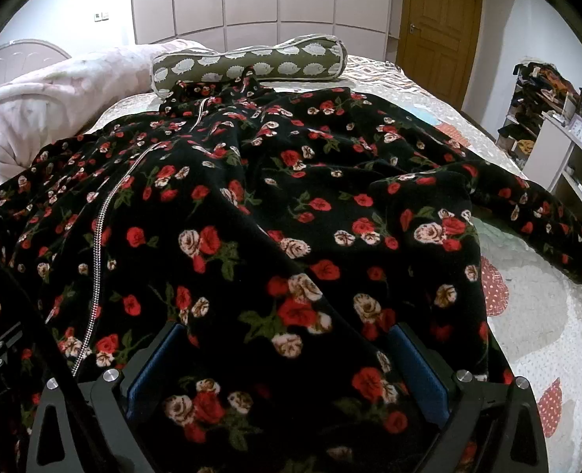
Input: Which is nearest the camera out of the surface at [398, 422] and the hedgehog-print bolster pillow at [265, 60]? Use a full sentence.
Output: Comparing the surface at [398, 422] and the hedgehog-print bolster pillow at [265, 60], the smaller distance from the camera belongs to the surface at [398, 422].
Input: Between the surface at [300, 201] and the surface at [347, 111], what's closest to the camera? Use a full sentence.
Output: Of the surface at [300, 201] and the surface at [347, 111], nearest the camera position is the surface at [300, 201].
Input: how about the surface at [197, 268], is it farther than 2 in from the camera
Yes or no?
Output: yes
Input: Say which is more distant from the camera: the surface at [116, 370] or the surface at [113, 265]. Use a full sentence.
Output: Seen from the camera, of the surface at [116, 370] and the surface at [113, 265] the further one is the surface at [113, 265].
